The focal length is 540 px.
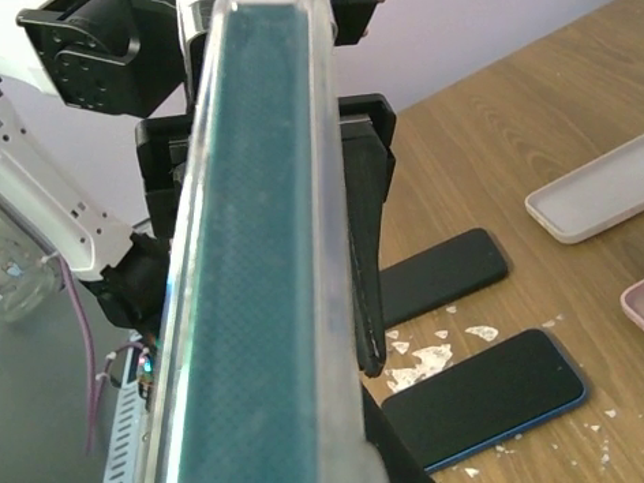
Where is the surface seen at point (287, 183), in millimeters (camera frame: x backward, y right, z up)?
(-65, -4, 7)

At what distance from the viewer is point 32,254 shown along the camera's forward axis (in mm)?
861

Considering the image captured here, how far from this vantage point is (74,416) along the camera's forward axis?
2.063 feet

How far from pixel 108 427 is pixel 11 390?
239 mm

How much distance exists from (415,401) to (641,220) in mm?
252

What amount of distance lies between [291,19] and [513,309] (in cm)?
43.4

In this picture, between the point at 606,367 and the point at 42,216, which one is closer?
the point at 606,367

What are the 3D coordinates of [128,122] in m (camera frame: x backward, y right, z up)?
(-0.791, -0.295, 0.183)

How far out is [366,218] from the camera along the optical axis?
18.5 centimetres

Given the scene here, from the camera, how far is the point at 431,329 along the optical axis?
1.617ft

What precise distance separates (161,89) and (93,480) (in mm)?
449

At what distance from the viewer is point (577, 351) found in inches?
16.57

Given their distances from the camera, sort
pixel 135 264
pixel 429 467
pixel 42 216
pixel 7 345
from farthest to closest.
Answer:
pixel 7 345, pixel 135 264, pixel 42 216, pixel 429 467

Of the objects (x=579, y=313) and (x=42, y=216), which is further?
(x=42, y=216)

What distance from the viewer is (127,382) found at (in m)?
0.630

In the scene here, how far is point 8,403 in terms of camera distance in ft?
2.334

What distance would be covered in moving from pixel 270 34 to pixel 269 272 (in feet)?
0.132

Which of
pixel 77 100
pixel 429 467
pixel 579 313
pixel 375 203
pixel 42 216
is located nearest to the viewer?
pixel 375 203

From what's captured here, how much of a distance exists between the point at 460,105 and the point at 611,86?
181 mm

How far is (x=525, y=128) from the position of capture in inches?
24.80

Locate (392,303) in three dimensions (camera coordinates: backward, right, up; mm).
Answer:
(-524, 67, -59)

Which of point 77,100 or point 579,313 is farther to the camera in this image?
point 579,313

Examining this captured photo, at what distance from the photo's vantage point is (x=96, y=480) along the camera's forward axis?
543mm
